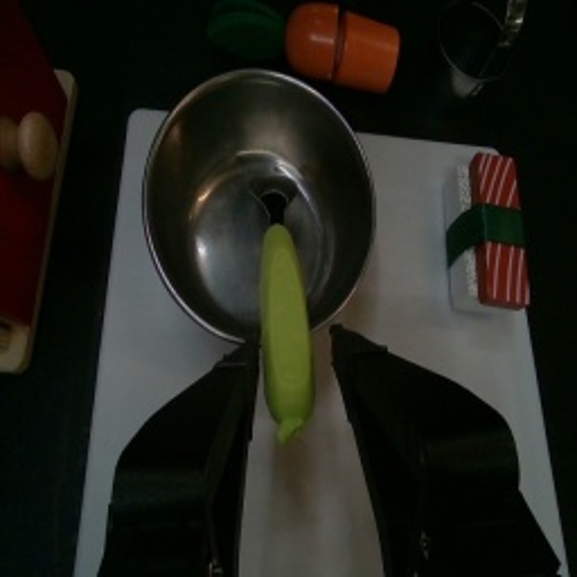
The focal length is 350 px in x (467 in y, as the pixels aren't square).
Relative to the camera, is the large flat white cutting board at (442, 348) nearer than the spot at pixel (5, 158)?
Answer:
no
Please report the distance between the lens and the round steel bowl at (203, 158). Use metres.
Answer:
Around 0.212 metres.
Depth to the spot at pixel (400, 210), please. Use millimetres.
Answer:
243 millimetres or so.
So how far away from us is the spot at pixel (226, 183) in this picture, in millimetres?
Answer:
224 millimetres.
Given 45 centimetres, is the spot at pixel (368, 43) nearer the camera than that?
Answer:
yes
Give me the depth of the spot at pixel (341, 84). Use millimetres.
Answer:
257 millimetres from the camera.
